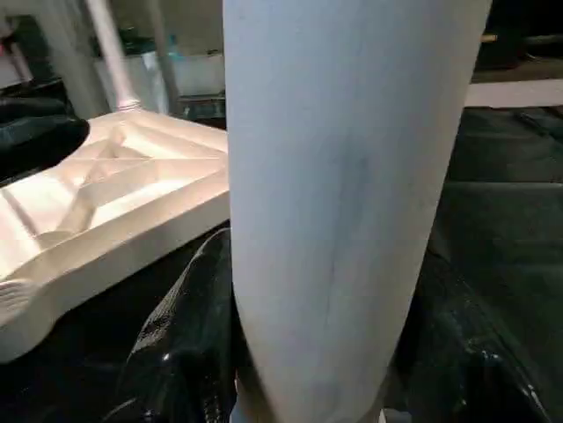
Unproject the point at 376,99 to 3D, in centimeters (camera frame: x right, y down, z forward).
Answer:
(1.3, -1.6, 4.6)

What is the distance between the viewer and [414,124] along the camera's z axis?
48 millimetres

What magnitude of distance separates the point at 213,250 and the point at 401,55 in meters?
0.054

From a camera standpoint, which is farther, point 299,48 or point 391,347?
point 391,347

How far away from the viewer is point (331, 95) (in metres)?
0.046

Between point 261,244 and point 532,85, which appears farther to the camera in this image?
point 532,85

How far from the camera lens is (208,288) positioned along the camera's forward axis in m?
0.068

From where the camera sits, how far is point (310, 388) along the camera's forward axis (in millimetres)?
69

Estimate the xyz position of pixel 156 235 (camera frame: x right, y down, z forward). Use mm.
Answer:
(-124, 20, 348)

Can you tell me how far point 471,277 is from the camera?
0.297 metres

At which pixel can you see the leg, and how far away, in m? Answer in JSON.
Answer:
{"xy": [342, 202], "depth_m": 0.052}

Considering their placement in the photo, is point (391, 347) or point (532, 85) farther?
point (532, 85)

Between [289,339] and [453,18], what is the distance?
56 millimetres

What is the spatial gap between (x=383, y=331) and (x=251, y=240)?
3.1 centimetres

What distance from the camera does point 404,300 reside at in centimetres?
6.6

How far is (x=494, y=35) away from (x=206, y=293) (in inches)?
58.25

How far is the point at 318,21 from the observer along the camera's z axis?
43 millimetres

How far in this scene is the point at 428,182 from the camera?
5.5cm
